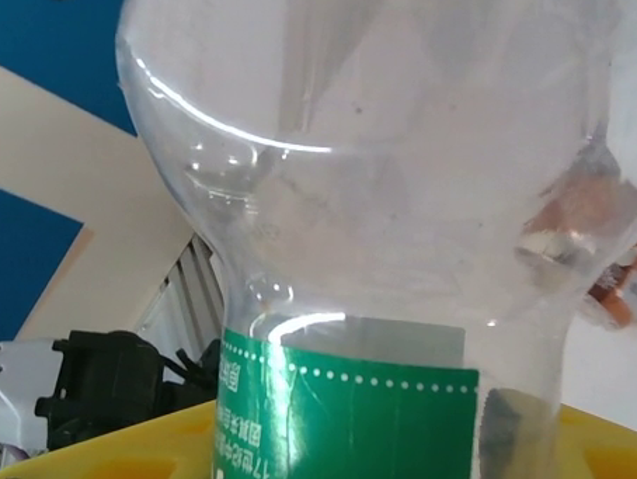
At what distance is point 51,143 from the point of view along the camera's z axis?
0.62 metres

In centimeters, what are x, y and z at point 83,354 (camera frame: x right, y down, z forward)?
(-16.7, 8.2, 40.6)

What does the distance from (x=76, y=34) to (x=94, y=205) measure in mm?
194

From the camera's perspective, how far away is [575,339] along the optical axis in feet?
0.89

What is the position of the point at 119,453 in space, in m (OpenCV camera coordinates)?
(-0.026, 0.028, 0.074)

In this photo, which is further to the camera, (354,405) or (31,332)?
(31,332)

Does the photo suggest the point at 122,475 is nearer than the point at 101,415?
Yes

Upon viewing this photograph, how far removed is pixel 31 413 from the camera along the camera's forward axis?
375 mm

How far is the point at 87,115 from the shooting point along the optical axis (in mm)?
619

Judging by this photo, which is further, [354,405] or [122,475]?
[122,475]

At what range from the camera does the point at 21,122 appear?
599 millimetres

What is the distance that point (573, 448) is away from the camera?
0.07 m

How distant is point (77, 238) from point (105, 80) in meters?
0.19

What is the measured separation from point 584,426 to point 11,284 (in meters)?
0.72

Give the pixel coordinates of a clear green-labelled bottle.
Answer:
(376, 166)

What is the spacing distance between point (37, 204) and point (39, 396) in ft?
1.08

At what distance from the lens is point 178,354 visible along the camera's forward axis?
55.6 cm

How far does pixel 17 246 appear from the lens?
658 mm
